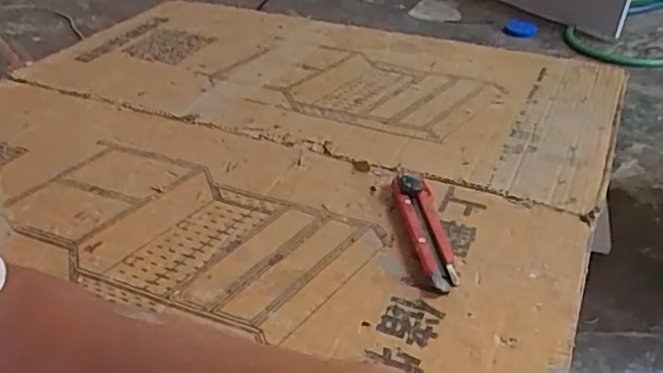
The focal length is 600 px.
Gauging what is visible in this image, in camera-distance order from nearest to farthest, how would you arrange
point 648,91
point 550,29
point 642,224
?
point 642,224 → point 648,91 → point 550,29

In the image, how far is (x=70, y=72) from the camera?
76.8 cm

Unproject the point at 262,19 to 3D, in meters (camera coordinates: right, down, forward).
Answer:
(-0.102, -0.246, 0.886)

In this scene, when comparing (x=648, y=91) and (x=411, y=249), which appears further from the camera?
(x=648, y=91)

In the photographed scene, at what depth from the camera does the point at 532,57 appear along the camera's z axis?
29.37 inches

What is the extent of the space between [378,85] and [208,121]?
20.2 cm

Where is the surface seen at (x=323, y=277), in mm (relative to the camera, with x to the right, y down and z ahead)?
(-6, 69, 458)

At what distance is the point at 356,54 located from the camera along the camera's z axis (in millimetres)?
787

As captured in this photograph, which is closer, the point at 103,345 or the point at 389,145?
the point at 103,345

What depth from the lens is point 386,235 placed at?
490 mm

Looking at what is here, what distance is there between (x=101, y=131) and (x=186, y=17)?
0.342m

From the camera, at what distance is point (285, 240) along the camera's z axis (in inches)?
19.44

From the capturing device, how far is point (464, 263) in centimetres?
46.3

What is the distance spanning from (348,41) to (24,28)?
5.407ft

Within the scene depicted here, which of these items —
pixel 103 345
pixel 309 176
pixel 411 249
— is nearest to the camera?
pixel 103 345

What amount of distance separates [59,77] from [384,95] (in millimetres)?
405

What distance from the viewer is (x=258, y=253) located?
0.480 metres

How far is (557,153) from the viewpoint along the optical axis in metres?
0.579

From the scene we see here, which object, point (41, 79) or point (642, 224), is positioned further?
point (642, 224)

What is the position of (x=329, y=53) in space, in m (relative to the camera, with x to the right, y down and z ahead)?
(-0.003, -0.175, 0.796)

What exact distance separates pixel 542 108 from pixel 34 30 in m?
1.885

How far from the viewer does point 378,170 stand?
0.565 m

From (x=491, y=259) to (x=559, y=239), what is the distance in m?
0.060
